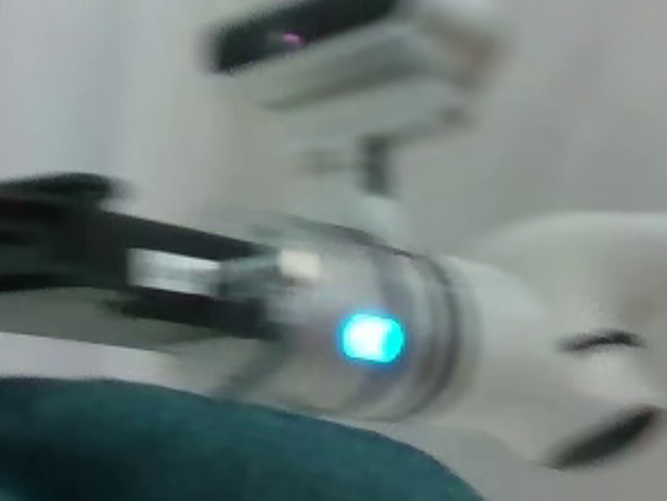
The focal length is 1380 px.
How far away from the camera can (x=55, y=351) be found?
3.552 ft

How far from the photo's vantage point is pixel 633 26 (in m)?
1.41

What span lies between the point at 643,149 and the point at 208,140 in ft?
1.44

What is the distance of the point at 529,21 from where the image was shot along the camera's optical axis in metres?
1.42

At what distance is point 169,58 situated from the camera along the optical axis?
1254 millimetres

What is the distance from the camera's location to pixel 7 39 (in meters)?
0.91

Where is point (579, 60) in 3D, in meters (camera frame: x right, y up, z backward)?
(0.248, 0.193, -1.419)

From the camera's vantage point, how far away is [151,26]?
1.19 metres

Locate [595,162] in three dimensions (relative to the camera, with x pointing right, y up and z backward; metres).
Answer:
(0.264, 0.089, -1.418)

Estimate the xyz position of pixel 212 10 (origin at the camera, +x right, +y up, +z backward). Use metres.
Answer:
(-0.120, 0.239, -1.374)

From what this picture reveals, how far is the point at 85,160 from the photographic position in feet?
3.55

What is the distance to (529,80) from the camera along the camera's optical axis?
1.42 meters

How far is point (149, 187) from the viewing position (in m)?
1.25
